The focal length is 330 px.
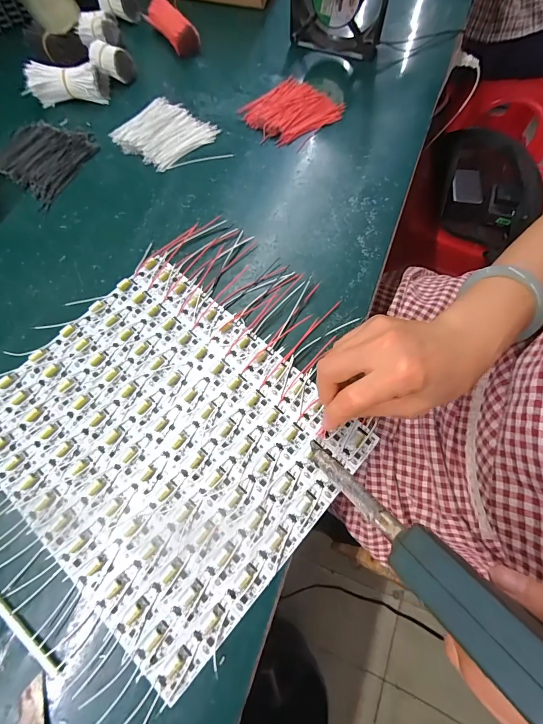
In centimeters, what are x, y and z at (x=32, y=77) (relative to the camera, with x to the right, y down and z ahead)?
(-30.0, -35.6, 42.0)

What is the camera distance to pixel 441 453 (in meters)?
0.335

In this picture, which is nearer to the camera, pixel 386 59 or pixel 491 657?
pixel 491 657

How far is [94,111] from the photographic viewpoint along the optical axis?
44.3 centimetres

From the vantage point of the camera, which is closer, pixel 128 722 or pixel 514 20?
pixel 128 722

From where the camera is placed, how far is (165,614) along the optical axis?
0.247m

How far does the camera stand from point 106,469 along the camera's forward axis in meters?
0.282

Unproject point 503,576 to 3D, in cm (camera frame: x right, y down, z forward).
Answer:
(13.1, 12.1, 18.8)

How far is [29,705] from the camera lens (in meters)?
0.232

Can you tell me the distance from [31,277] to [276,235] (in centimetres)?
26.2

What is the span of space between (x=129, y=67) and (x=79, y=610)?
61.4cm

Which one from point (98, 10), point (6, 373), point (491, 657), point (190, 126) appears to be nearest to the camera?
point (491, 657)

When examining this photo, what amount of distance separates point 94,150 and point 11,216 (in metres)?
0.127

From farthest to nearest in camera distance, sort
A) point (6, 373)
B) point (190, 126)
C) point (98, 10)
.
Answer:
1. point (98, 10)
2. point (190, 126)
3. point (6, 373)

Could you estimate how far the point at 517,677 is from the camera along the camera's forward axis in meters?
0.125

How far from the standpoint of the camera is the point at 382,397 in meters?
0.228

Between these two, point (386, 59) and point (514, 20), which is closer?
point (386, 59)

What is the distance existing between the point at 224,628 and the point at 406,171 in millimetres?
480

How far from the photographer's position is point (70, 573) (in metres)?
0.255

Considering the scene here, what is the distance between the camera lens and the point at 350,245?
357 millimetres

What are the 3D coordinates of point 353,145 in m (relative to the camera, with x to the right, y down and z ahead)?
(0.100, -0.263, 0.407)

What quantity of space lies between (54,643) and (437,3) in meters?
0.862

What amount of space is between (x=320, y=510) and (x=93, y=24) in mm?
659
